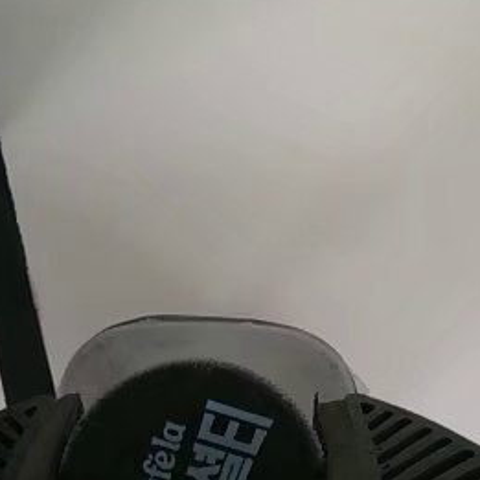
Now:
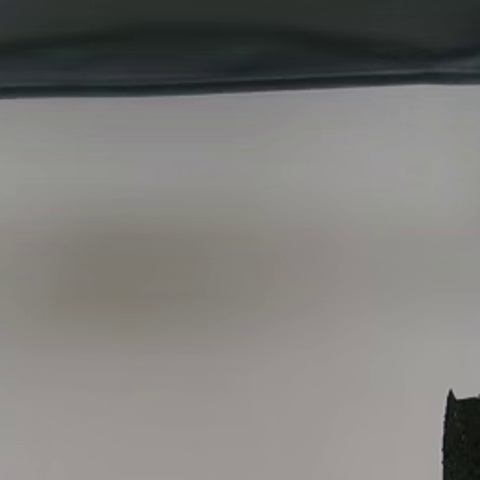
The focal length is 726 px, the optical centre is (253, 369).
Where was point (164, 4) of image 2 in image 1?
out of view
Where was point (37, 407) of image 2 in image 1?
out of view
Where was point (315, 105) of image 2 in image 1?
out of view
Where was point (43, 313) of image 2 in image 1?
out of view
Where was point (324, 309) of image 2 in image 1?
out of view
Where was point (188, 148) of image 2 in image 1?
out of view
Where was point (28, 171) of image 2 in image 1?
out of view
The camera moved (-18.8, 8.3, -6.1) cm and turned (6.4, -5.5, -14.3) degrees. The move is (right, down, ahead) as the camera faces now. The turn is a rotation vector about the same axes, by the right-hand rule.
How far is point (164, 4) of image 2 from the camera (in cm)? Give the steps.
Match in image 1: out of view, so can't triangulate
Depth by eye ≈ 30.5 cm
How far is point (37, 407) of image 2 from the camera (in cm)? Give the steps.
Match in image 1: out of view, so can't triangulate
Depth by eye ≈ 31.4 cm
